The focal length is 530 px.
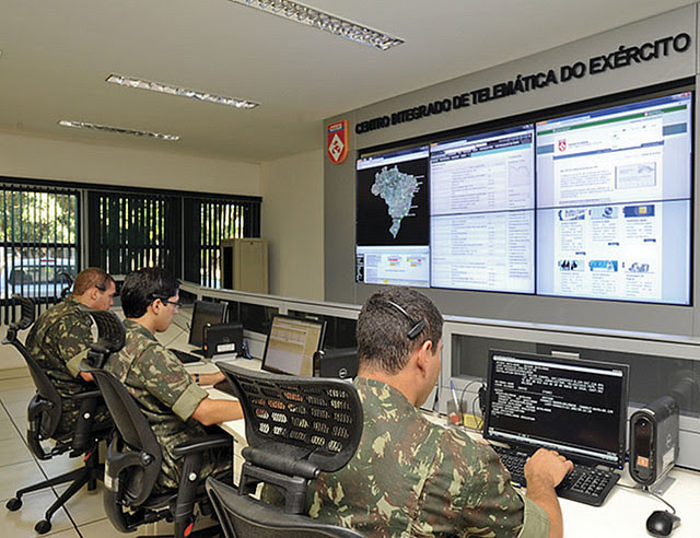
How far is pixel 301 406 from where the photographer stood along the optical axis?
0.95 m

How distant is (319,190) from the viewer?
7.12 meters

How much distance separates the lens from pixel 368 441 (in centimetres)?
103

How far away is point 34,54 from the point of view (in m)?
3.79

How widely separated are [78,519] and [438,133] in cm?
367

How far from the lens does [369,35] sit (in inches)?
138

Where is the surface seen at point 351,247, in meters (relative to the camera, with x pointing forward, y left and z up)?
(5.39, -0.02, 0.22)

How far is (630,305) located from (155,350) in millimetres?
2763

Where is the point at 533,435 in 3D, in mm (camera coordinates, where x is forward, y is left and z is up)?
(1770, -609, -554)

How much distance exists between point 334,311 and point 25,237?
5.23 m

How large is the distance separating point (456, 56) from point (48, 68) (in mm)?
3090

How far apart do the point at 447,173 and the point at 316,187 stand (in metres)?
3.08

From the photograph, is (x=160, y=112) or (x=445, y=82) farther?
(x=160, y=112)

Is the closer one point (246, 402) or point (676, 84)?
point (246, 402)

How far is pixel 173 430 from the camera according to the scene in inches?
81.9

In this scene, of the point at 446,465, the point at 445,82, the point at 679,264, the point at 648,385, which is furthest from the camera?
the point at 445,82

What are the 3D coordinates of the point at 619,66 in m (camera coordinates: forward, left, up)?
(3.31, -1.67, 1.26)

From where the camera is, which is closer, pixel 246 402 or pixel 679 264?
pixel 246 402

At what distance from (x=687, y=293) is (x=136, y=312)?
9.64 feet

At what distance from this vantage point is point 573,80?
3.54 meters

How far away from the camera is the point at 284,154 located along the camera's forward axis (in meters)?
7.52

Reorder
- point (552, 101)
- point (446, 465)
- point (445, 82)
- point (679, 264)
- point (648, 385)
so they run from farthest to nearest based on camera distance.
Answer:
point (445, 82), point (552, 101), point (679, 264), point (648, 385), point (446, 465)

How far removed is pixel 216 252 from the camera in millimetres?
7746
